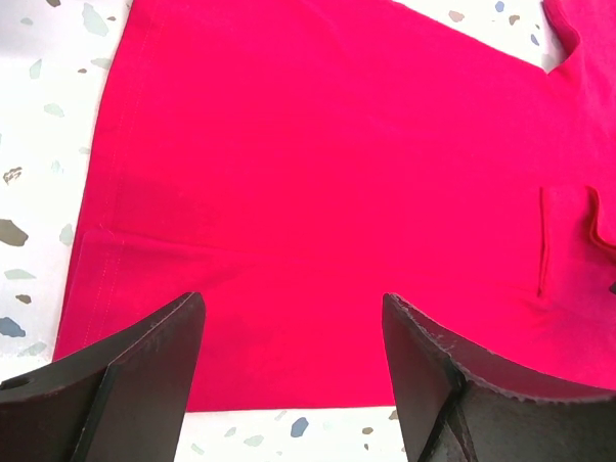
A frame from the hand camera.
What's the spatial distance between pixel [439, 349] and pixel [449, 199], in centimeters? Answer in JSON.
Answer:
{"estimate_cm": 29.7}
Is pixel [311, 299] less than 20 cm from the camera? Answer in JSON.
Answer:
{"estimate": false}
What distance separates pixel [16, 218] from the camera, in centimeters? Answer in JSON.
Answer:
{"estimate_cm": 23.6}
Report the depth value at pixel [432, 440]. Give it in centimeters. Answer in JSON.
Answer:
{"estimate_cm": 8.8}
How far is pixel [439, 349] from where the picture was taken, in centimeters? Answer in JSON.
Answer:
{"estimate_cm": 9.0}
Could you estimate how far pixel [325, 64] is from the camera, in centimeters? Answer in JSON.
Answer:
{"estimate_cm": 32.4}
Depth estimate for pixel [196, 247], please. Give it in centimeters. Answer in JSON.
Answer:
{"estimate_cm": 27.4}
